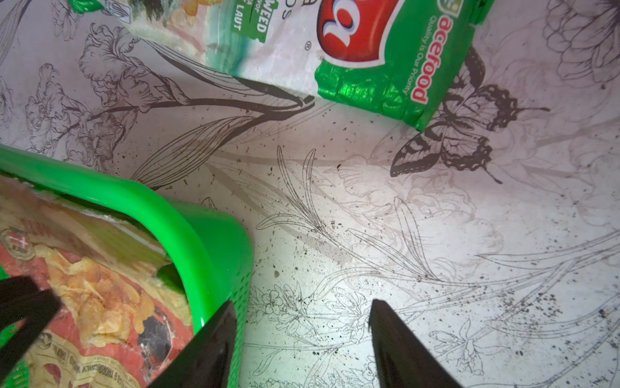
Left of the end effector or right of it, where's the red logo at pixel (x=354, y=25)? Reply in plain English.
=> The red logo at pixel (x=354, y=25) is positioned to the gripper's right.
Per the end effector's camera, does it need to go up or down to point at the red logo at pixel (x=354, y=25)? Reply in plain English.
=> Going by the hand-eye camera, the hand must shift toward the red logo at pixel (x=354, y=25) up.
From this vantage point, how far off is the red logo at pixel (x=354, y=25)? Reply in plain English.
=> The camera is separated from the red logo at pixel (x=354, y=25) by 0.135 m.
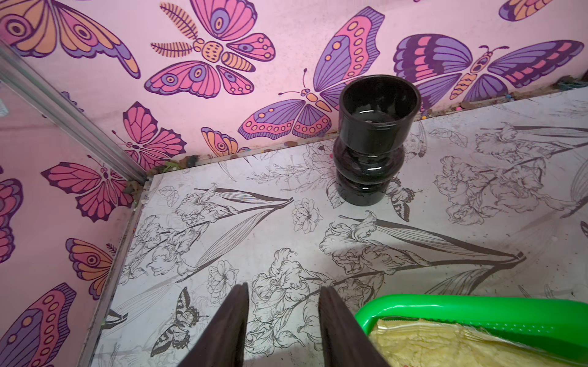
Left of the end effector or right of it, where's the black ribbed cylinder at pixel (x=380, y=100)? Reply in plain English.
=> The black ribbed cylinder is positioned to the gripper's right.
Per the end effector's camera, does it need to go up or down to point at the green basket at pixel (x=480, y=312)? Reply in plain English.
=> Going by the hand-eye camera, the hand must shift toward the green basket down.
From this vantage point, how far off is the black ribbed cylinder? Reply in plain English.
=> The camera is separated from the black ribbed cylinder by 0.282 m.
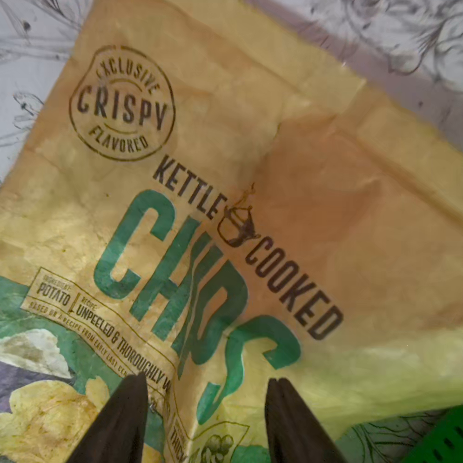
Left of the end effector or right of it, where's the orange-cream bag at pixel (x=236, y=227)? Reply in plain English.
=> The orange-cream bag is positioned to the gripper's right.
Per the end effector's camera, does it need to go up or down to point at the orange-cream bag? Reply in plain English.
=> Going by the hand-eye camera, the hand must shift toward the orange-cream bag up.
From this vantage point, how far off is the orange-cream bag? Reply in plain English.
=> The camera is separated from the orange-cream bag by 0.128 m.
